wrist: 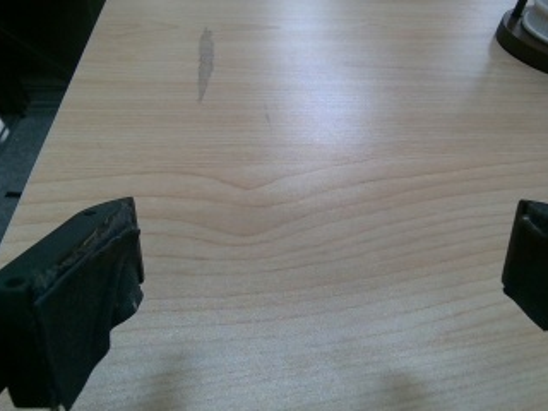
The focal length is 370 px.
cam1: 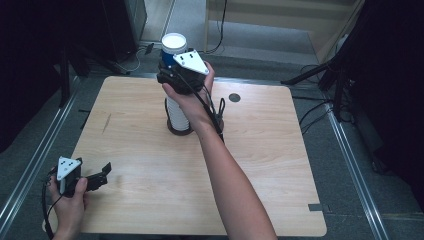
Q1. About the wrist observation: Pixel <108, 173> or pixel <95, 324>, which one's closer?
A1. pixel <95, 324>

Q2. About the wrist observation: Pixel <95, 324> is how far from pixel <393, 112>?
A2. Straight line: 0.184 m.

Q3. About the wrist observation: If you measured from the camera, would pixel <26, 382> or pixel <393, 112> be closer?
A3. It looks like pixel <26, 382> is nearer.

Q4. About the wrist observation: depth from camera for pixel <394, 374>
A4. It's 0.112 m away.

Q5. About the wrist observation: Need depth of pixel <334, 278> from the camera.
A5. 0.134 m.

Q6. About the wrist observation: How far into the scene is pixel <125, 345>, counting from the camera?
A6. 0.115 m, roughly.

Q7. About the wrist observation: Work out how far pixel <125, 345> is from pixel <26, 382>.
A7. Roughly 0.055 m.

